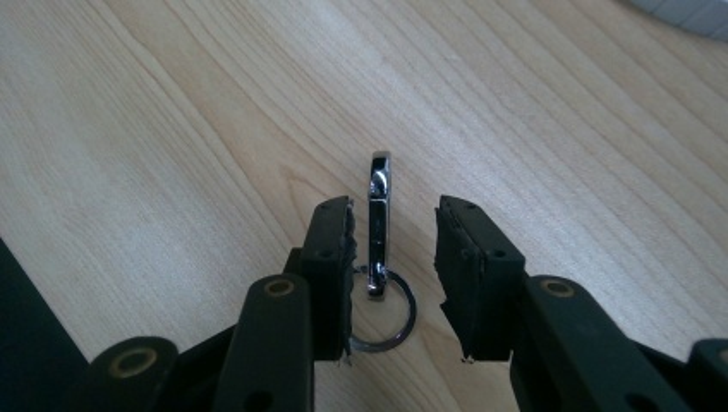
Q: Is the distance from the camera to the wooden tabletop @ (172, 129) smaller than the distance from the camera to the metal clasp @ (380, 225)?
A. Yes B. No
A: B.
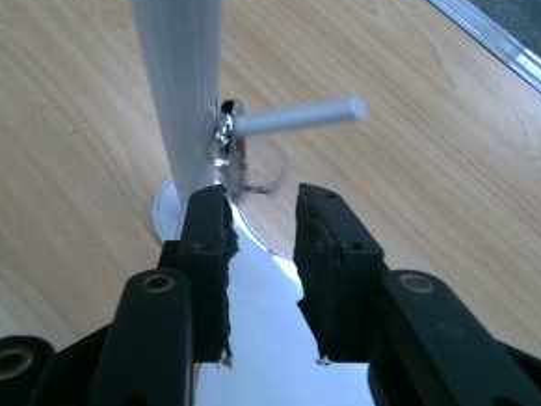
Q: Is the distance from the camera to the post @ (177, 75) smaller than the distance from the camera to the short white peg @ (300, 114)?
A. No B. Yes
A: B.
